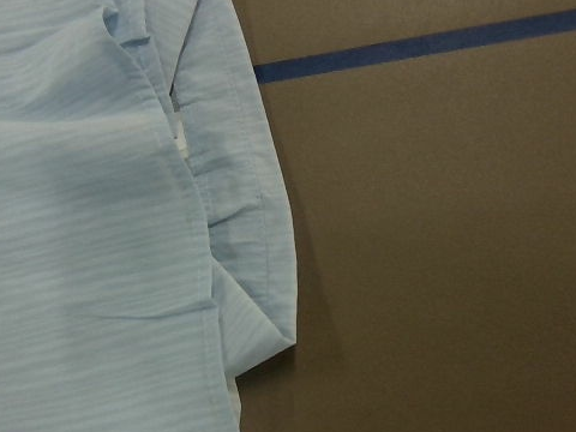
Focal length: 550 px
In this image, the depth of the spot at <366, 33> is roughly 26.9 centimetres.
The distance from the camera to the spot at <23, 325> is 26.2 centimetres.
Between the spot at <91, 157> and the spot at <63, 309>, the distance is 7.5 centimetres.
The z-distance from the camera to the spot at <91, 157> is 27.4 centimetres.
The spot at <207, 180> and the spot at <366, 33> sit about 10.4 centimetres from each other.
